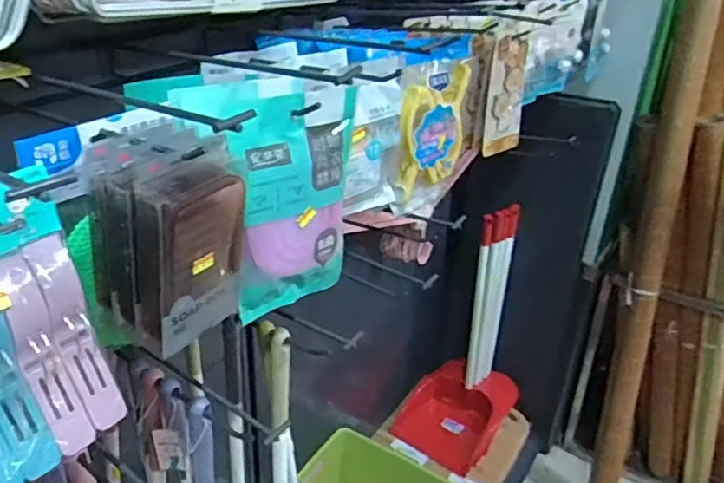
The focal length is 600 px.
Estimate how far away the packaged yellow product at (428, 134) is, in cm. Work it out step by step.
Opposite edges: (439, 63), (422, 206)
Real size ~ 19.4 cm
Size in the image = sqrt((439 - 422)**2 + (206 - 63)**2) = 144 px
Distance from the camera = focal length * real size / size in the image = 600 * 19.4 / 144 = 80.8 cm
